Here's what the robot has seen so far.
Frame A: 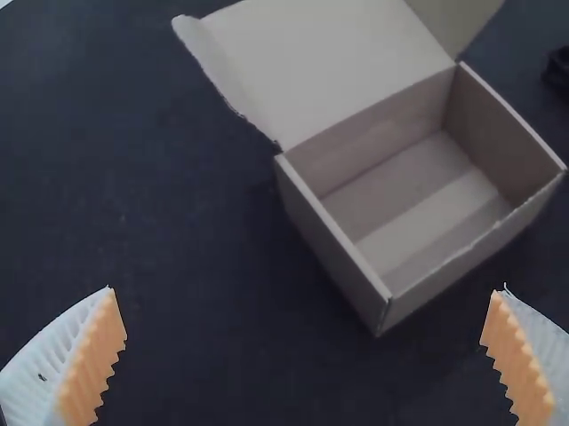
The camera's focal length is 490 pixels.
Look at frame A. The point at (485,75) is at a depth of 18.7 inches.
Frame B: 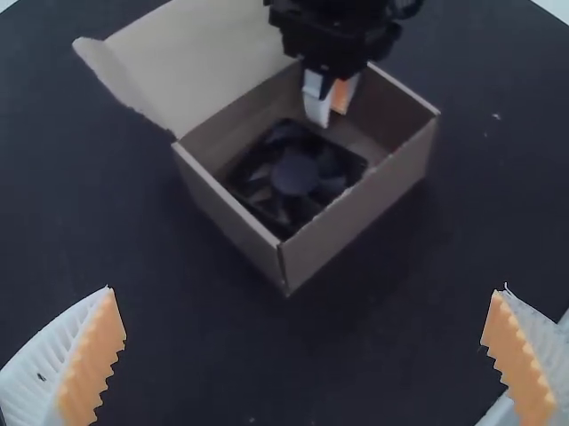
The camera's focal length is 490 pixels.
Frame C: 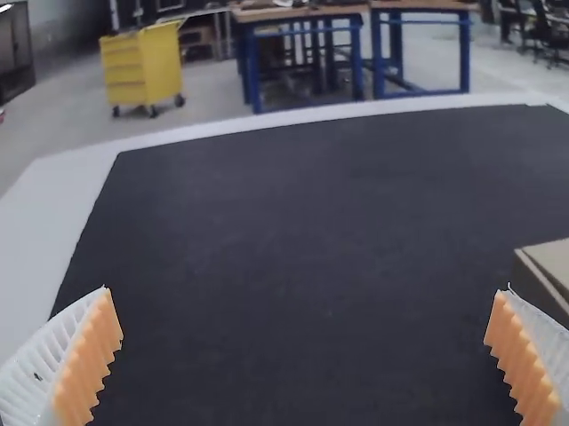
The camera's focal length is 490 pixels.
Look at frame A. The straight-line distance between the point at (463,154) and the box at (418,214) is 3.1 inches.
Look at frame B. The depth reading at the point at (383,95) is 16.1 inches.
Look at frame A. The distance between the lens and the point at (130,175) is 17.3 inches.
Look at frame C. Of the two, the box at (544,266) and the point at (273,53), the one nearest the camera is the box at (544,266).
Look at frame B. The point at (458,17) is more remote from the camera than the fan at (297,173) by 6.6 inches.
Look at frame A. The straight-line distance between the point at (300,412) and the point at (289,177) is 6.6 inches.
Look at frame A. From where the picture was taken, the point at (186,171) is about 17.2 inches away.
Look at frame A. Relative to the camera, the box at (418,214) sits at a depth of 15.8 inches.
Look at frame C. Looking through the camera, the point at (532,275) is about 12.2 inches away.
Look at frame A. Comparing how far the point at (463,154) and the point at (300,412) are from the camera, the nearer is the point at (300,412).
